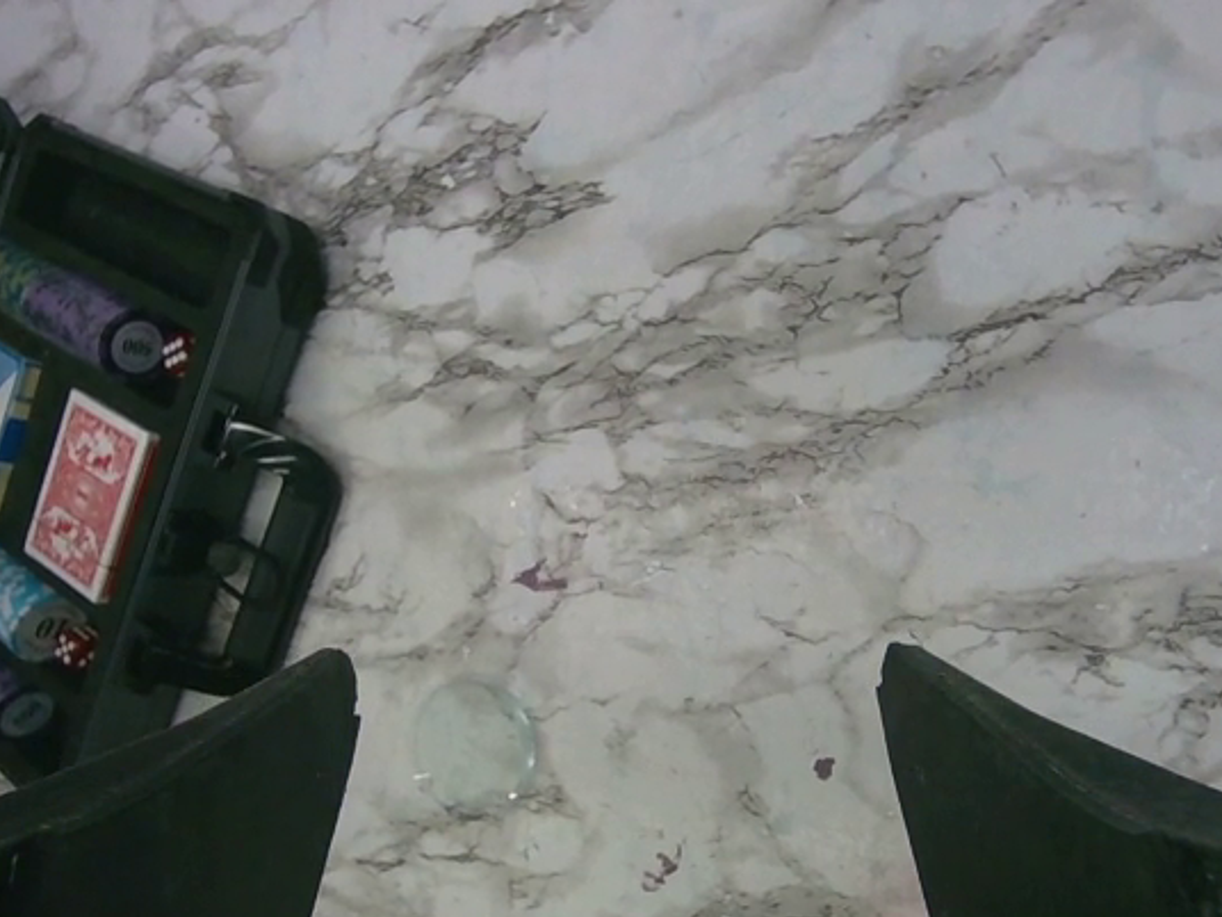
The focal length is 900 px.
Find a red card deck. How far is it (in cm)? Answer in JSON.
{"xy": [101, 457], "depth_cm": 43.8}
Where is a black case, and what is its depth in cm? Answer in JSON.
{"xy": [201, 256], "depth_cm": 45.8}
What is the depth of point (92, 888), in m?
0.079
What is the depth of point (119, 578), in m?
0.438
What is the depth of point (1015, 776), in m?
0.093
